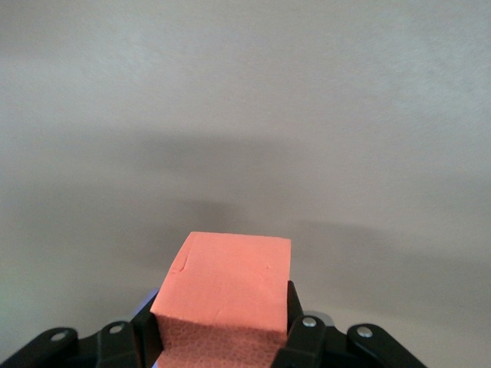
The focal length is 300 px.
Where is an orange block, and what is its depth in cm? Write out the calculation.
Pixel: (219, 307)
Endpoints: (155, 298), (286, 304)
Size in pixels = √((286 - 155)² + (304 - 298)²) = 131 px
True size ≈ 5.5 cm
Distance from the camera = focal length · true size / size in pixels = 300 · 5.5 / 131 = 12.6 cm
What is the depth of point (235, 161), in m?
0.266
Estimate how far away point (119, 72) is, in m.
0.268
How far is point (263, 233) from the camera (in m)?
0.279
